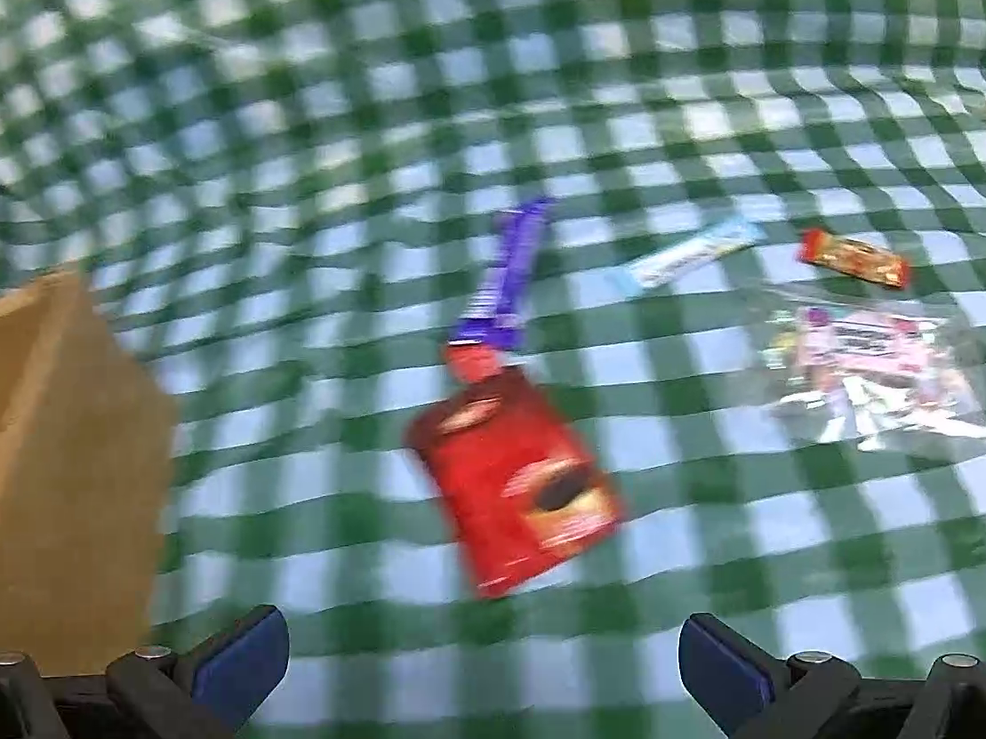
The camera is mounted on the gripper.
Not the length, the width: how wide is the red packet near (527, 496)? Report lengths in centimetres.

7.3 cm

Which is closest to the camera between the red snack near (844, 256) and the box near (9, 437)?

the box

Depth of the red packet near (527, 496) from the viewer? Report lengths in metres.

0.313 m

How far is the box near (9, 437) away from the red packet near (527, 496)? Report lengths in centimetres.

24.4 cm

